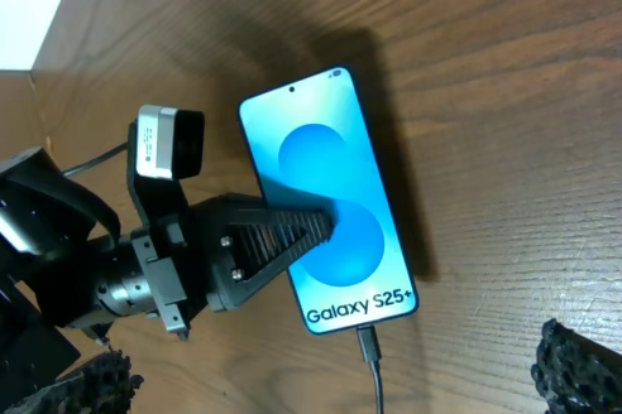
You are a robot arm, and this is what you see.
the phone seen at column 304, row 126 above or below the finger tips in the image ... above
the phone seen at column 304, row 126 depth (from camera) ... 24.1 cm
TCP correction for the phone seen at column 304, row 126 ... 0.8 cm left / 2.4 cm up
